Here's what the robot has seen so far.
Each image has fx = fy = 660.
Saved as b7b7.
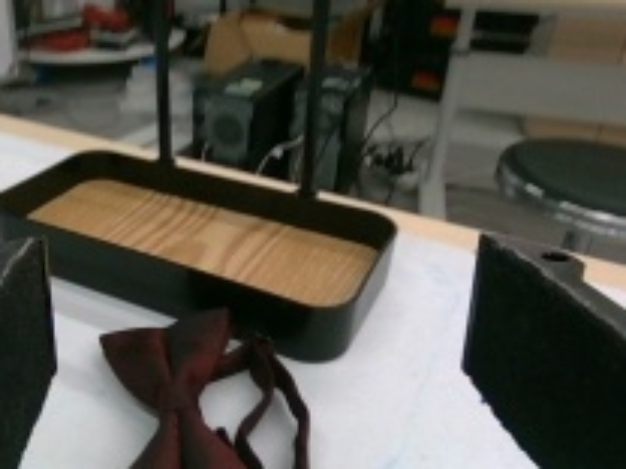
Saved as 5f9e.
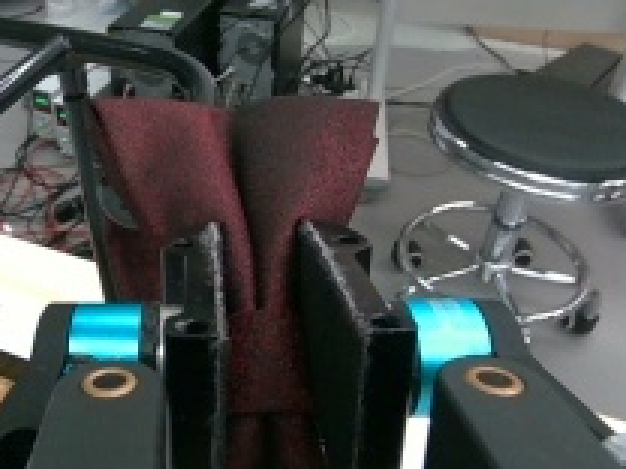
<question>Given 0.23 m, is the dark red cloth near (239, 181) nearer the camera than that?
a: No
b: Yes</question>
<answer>b</answer>
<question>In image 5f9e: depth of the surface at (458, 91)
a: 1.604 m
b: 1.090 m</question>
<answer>b</answer>
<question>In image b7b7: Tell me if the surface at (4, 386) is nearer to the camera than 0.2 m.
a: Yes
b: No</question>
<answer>a</answer>
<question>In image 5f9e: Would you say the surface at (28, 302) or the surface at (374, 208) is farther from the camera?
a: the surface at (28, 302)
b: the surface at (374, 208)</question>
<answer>b</answer>
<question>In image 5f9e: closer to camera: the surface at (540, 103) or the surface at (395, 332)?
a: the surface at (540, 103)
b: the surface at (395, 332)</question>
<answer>b</answer>
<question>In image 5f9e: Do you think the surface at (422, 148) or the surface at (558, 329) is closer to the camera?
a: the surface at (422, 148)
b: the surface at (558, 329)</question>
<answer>b</answer>
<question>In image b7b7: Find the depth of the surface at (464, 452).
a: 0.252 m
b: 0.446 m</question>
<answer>a</answer>
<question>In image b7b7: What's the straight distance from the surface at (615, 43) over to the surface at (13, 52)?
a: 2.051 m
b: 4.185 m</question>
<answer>a</answer>
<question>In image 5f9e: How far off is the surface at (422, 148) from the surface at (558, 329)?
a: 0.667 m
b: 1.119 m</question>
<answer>a</answer>
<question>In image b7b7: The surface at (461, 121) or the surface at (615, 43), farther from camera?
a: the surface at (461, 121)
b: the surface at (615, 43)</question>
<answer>a</answer>
